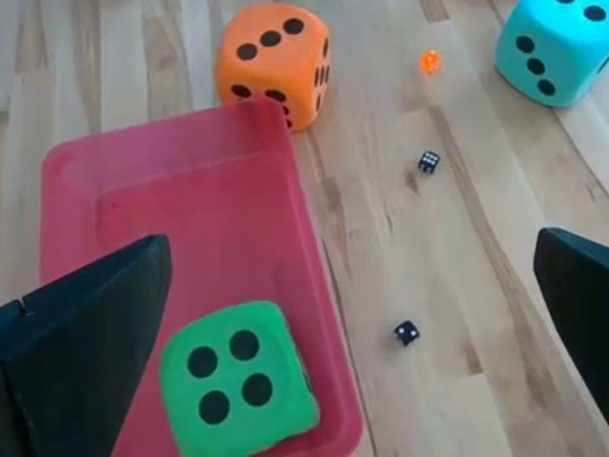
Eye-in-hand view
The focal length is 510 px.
[INFO] the green die left/right of gripper: Left
[INFO] the green die approach-axis distance ahead of gripper: 5.2 in
